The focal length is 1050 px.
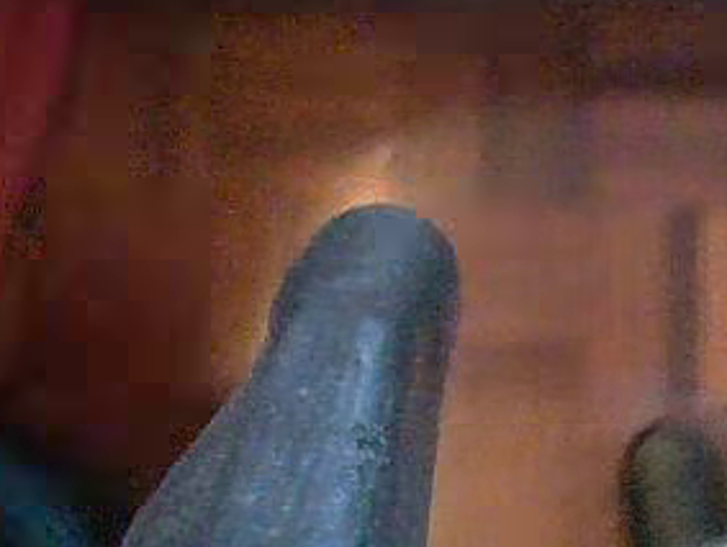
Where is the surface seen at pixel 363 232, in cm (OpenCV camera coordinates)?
(0.0, -0.4, 9.5)

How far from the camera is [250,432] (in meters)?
0.068

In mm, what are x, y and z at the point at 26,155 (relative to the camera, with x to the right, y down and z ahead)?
(-221, -80, 729)

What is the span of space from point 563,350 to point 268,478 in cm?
64.0

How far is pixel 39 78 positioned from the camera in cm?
71.7

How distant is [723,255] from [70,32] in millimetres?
464

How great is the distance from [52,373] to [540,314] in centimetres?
35.9

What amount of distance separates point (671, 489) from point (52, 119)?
48.1cm

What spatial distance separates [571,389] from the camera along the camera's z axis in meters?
0.684

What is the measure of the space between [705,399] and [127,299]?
1.371 ft

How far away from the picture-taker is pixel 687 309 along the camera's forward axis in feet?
2.194

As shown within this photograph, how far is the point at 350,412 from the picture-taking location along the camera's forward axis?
6.7 centimetres

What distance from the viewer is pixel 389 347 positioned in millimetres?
74

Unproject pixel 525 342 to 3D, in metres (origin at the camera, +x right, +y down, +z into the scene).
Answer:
(0.109, 0.047, 0.695)

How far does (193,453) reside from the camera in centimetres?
7.0

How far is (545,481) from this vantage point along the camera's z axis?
68.2 centimetres

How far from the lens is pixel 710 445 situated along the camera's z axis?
2.150 ft
